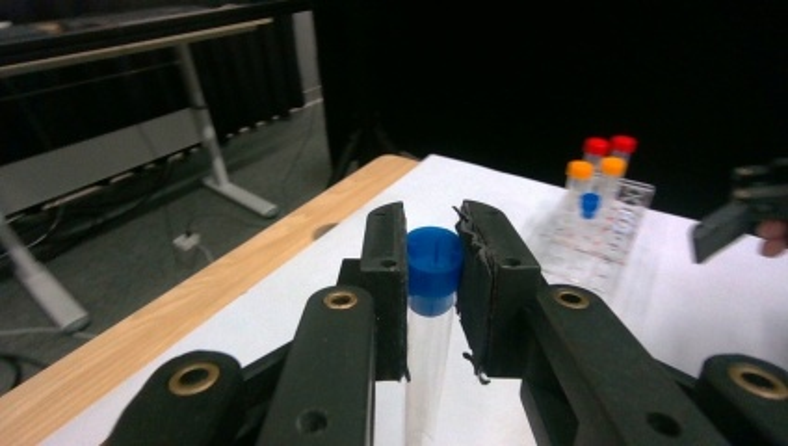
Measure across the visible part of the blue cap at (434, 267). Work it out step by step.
Physical span ≈ 2.1 cm
Edge pixels: (434, 227), (434, 314)
Apparent span = 314 - 227 = 87 px
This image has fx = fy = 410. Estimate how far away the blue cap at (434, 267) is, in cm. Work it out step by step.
Distance = focal length × physical span / apparent span = 410 × 2.1 / 87 = 9.9 cm
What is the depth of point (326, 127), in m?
1.606
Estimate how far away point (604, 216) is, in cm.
41.0
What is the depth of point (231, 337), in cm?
38.2
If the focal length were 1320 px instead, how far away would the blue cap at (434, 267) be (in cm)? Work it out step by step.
Distance = focal length × physical span / apparent span = 1320 × 2.1 / 87 = 31.9 cm
